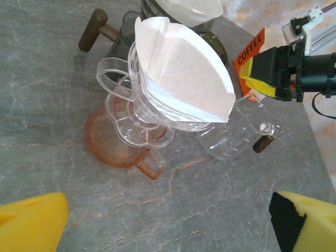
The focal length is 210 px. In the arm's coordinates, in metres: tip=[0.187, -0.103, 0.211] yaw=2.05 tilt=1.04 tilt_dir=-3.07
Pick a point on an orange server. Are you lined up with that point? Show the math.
Orange server: at (113, 142)
Going straight down, the gripper lands at: (76, 219)
Error right in the picture ≈ 0.033 m
Error up in the picture ≈ 0.108 m
Picture right, in the arm's axes = (cos(yaw), sin(yaw)) = (cos(2.05), sin(2.05)) = (-0.461, 0.887)
Picture up, in the arm's axes = (-sin(yaw), cos(yaw)) = (-0.887, -0.461)
Move = error right · picture right + error up · picture up = 0.033 · (-0.461, 0.887) + 0.108 · (-0.887, -0.461) = (-0.111, -0.021) m
New position = tip + move = (0.187, -0.103) + (-0.111, -0.021) = (0.076, -0.124) m
Length of the move = √((-0.111)² + (-0.021)²) = 0.113 m
Lined up (within 0.02 m)? 0.113 ≥ 0.02, so no
